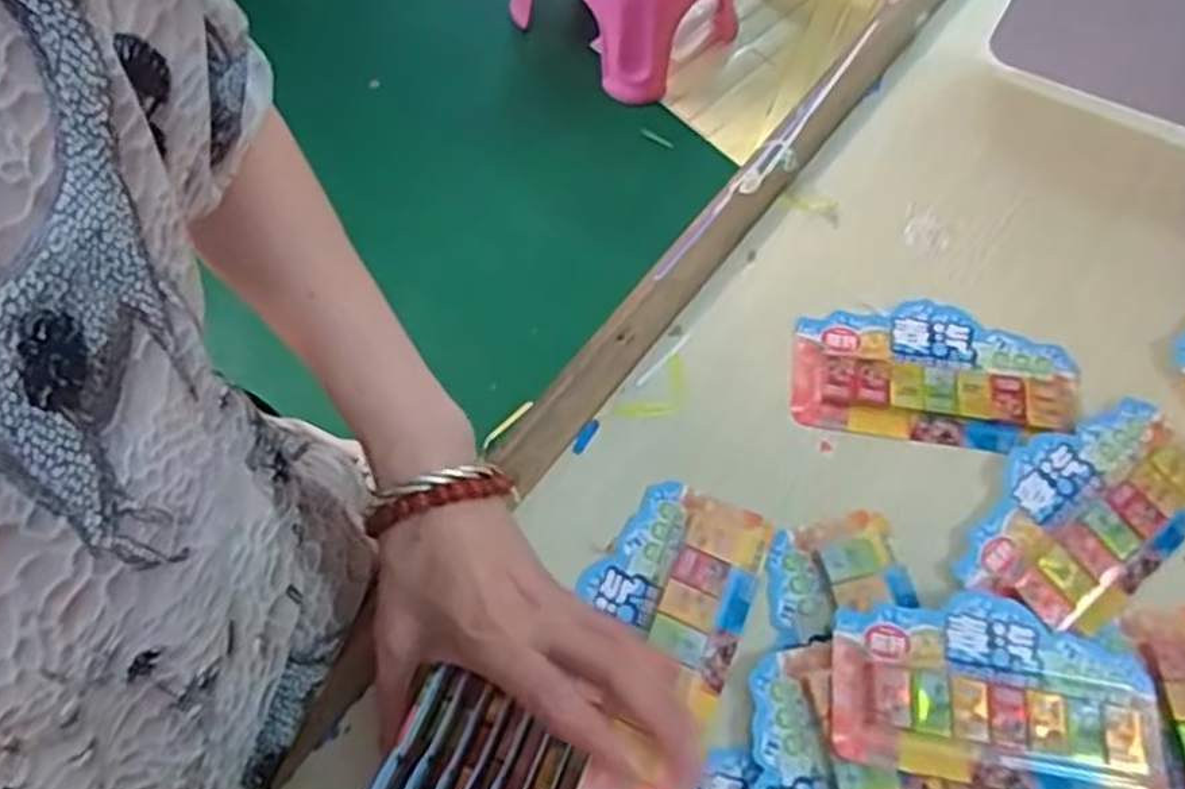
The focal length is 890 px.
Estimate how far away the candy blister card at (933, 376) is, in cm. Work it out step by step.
Endpoints: (791, 352), (1078, 393)
Real span ≈ 15.3 cm
Span in the image = √((1078 − 791)² + (393 − 352)²) = 290 px
Depth = focal length × real span / span in the image = 890 × 15.3 / 290 = 47.0 cm
